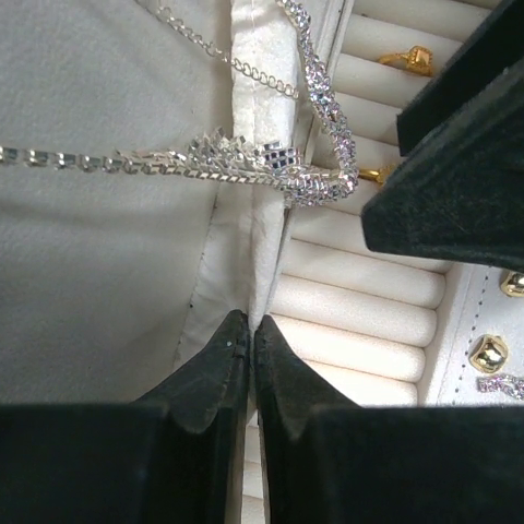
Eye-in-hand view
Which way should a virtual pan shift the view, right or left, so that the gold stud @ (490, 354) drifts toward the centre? right
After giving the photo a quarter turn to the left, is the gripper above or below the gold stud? below
